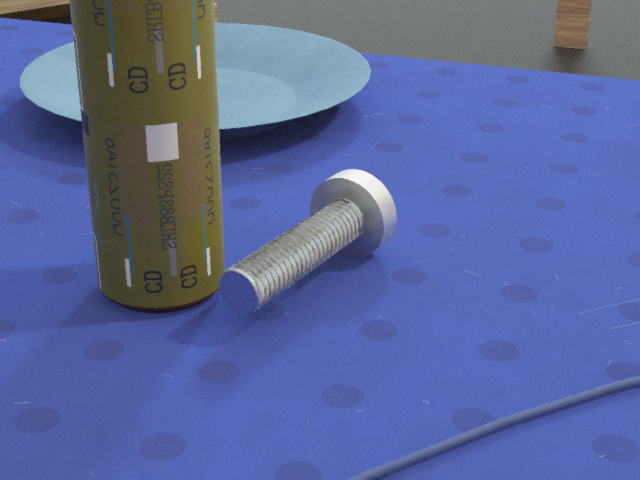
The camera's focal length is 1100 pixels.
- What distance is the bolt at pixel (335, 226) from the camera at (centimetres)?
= 46.2
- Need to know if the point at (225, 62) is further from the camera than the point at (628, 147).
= yep
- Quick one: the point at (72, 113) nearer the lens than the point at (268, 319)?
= nope
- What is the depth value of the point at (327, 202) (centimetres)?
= 48.5
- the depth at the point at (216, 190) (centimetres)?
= 43.8
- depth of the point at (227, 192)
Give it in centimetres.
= 55.5
